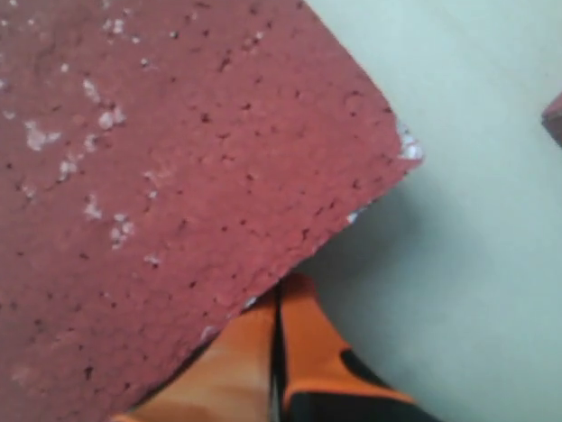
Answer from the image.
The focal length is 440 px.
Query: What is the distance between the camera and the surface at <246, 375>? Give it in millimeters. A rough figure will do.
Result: 73 mm
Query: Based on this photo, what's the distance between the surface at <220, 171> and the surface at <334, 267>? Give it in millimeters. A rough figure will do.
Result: 65 mm
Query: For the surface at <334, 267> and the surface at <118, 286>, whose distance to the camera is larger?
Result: the surface at <334, 267>
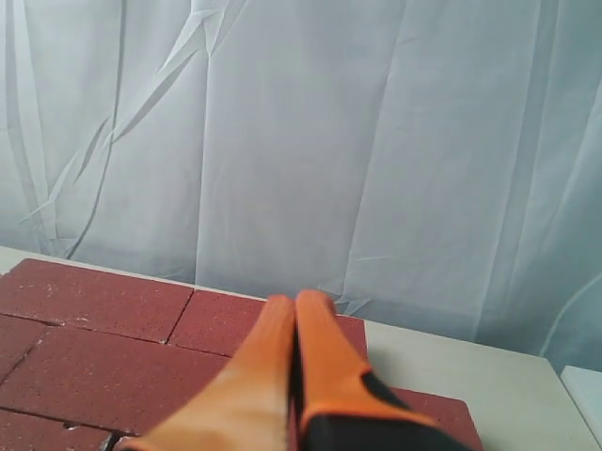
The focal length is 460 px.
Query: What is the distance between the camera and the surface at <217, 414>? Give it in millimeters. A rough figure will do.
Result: 67 mm
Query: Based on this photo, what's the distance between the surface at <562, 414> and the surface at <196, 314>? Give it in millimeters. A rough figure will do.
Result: 494 mm
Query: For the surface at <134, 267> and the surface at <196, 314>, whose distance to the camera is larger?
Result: the surface at <134, 267>
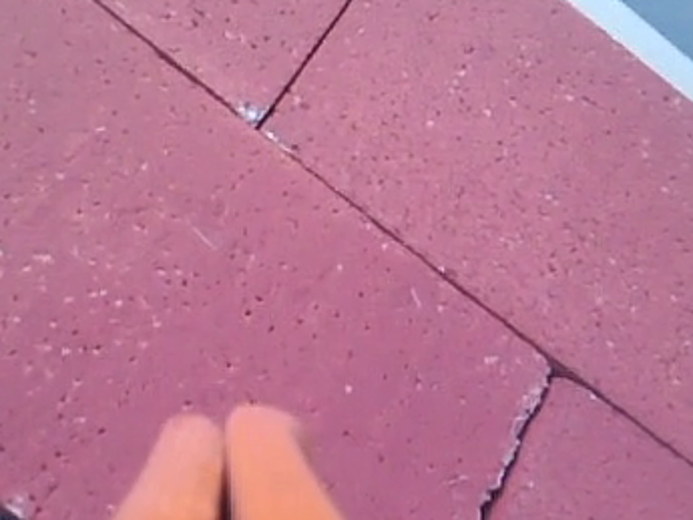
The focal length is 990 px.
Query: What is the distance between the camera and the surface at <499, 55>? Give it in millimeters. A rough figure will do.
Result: 322 mm
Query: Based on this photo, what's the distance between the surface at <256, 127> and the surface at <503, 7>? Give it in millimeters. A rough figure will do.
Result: 105 mm
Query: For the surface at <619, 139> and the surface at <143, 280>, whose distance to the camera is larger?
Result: the surface at <619, 139>
